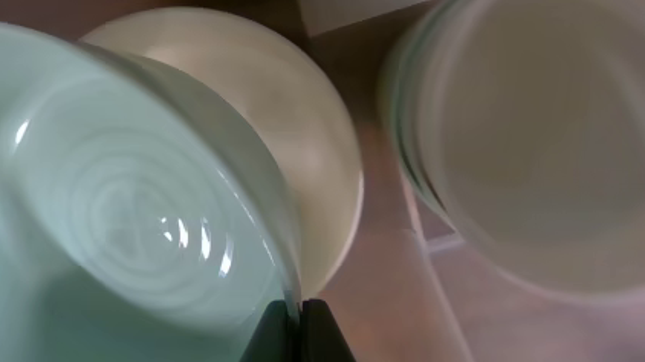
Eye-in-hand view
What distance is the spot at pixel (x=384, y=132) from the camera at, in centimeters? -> It's 23.7 cm away.
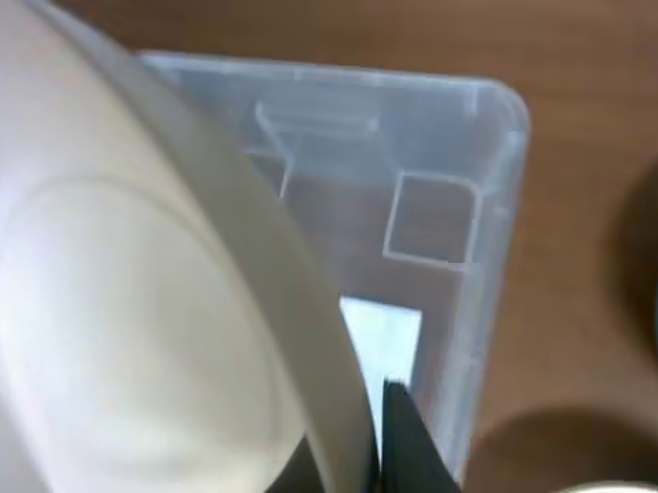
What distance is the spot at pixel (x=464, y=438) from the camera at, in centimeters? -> It's 22.5 cm away.
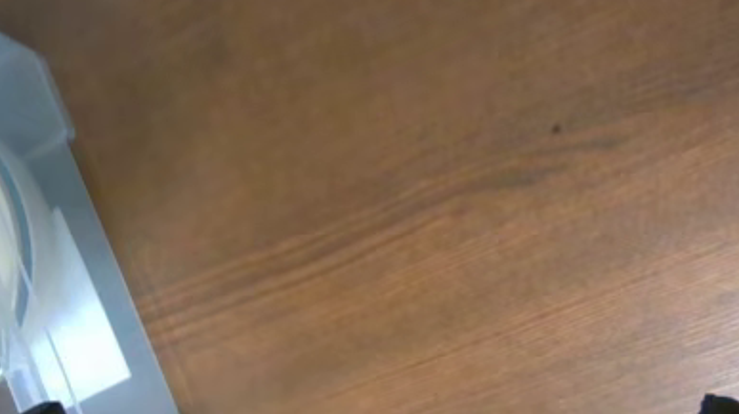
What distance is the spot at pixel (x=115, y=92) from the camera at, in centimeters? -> It's 41.6 cm away.
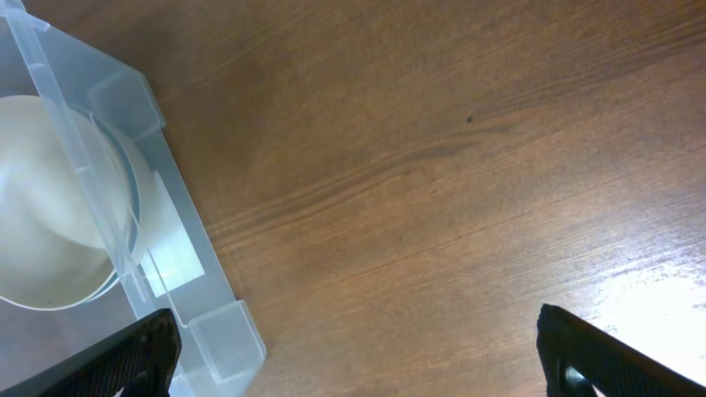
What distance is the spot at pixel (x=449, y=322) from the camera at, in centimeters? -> It's 33.6 cm away.
